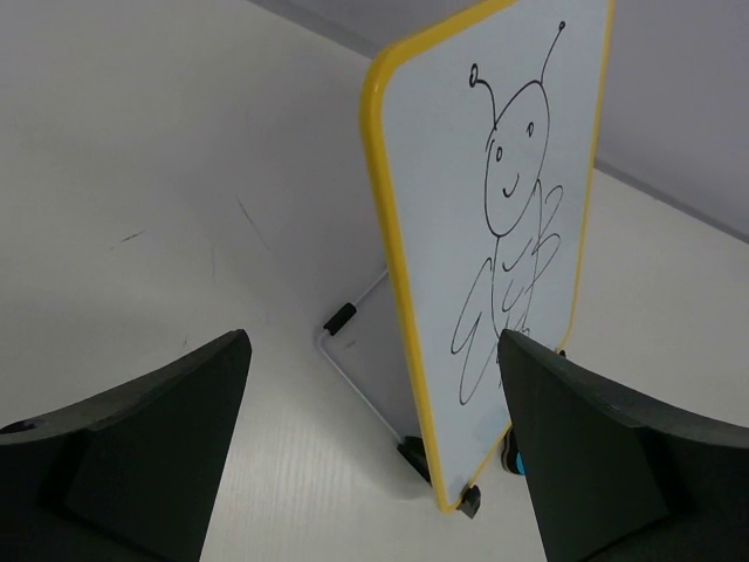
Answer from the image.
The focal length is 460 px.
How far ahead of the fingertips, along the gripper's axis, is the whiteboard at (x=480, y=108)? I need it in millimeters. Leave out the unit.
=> 91
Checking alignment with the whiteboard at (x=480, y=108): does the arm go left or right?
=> right
